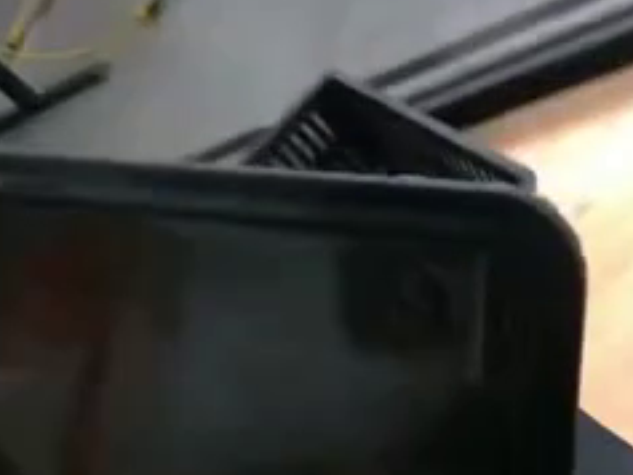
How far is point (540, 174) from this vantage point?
36.4 cm

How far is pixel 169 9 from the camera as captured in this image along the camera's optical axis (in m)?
3.509

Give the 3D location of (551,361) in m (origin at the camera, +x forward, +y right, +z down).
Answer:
(0.088, 0.025, 0.013)

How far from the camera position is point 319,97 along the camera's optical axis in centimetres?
40.6

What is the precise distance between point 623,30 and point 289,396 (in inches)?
11.20

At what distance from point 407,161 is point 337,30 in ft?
7.457

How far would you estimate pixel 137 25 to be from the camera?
360.6cm

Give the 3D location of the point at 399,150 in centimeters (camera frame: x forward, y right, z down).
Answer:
(38.6, 3.8, -3.8)

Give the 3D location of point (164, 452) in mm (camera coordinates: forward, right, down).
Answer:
(154, -26, 38)

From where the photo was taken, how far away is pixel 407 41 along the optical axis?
2.301m

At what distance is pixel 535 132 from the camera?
0.383 m

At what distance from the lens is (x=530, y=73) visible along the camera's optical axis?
1.271ft

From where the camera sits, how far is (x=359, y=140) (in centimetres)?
41.6

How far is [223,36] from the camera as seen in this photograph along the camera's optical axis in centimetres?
305.2
